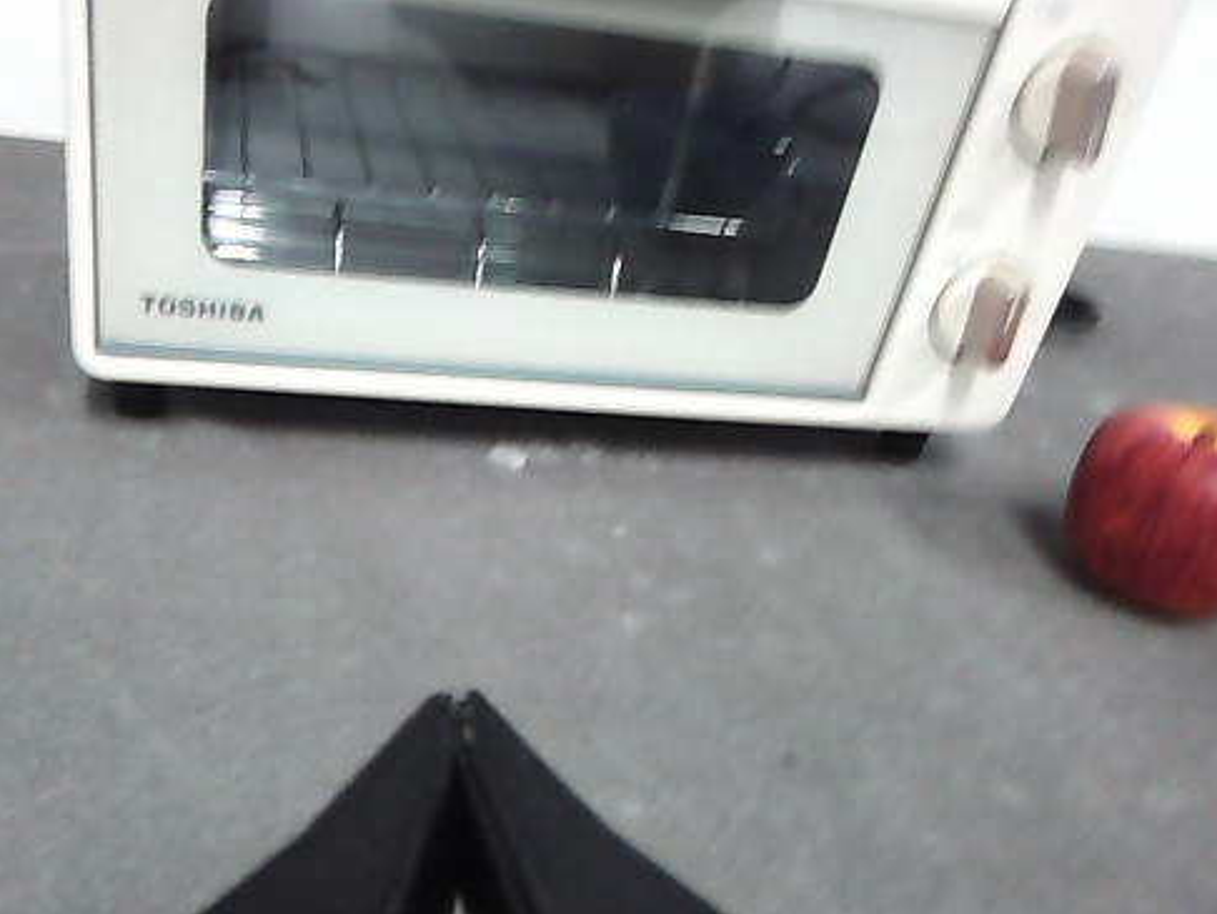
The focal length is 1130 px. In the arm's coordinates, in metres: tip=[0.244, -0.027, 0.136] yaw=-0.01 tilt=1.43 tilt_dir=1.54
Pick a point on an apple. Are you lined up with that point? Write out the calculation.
Apple: pixel (1150, 512)
Spot straight below the gripper: below the picture
Offset right in the picture ≈ 0.255 m
Offset up in the picture ≈ 0.256 m
Picture right, in the arm's axes = (cos(yaw), sin(yaw)) = (cos(-0.01), sin(-0.01)) = (1.000, -0.010)
Picture up, in the arm's axes = (-sin(yaw), cos(yaw)) = (0.010, 1.000)
Move = offset right × picture right + offset up × picture up = 0.255 × (1.000, -0.010) + 0.256 × (0.010, 1.000) = (0.258, 0.253) m
Target = tip + move = (0.244, -0.027) + (0.258, 0.253) = (0.502, 0.226) m
Distance to move = √(0.258² + 0.253²) = 0.361 m
Lined up (within 0.02 m)? 0.361 ≥ 0.02, so no
